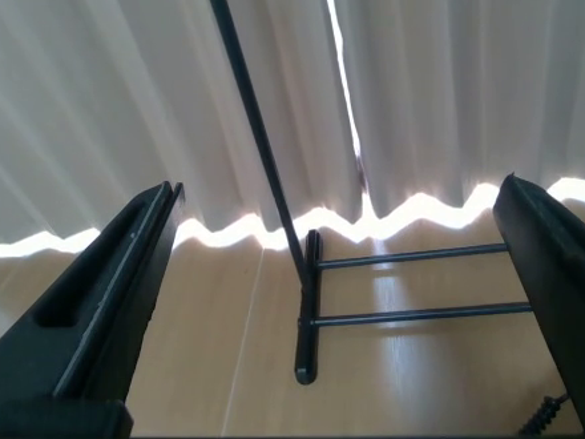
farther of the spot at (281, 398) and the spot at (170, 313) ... The spot at (170, 313).
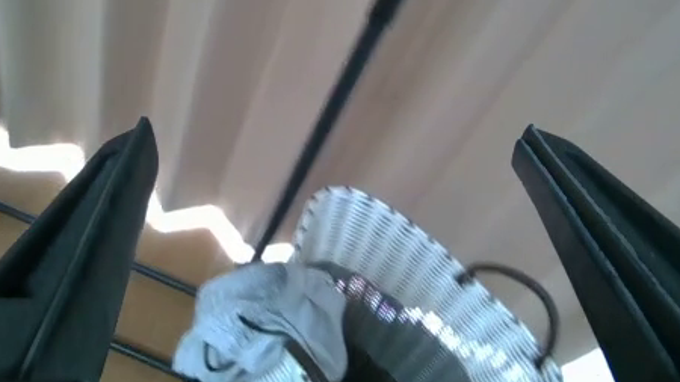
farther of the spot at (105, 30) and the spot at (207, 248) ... The spot at (207, 248).
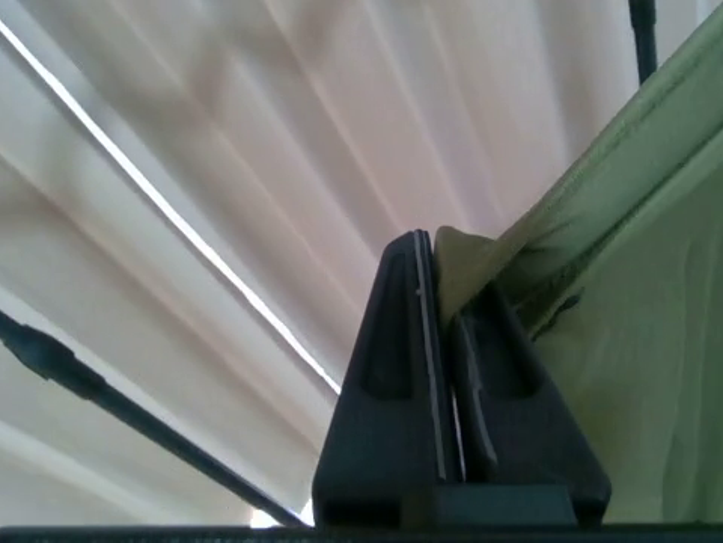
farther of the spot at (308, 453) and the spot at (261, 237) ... The spot at (308, 453).
